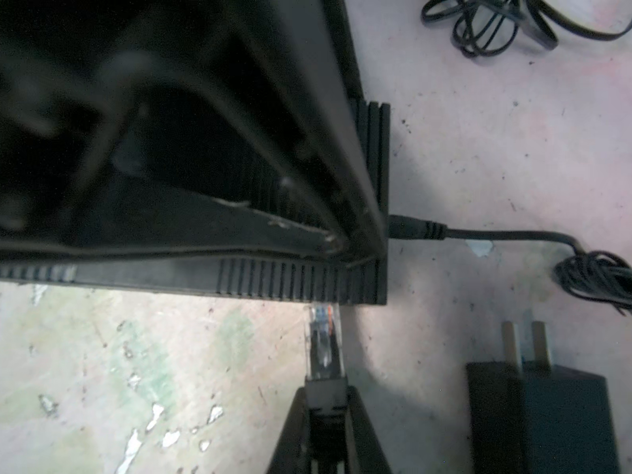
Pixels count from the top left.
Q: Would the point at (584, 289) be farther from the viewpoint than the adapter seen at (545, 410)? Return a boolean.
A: True
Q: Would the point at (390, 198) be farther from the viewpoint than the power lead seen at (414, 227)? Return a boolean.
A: True
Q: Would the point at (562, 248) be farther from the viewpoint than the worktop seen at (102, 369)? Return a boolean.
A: True
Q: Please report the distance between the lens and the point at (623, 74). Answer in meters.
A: 0.146 m.
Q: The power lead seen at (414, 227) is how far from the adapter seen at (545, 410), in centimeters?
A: 6.7 cm.
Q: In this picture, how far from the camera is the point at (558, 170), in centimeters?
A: 12.8 cm.
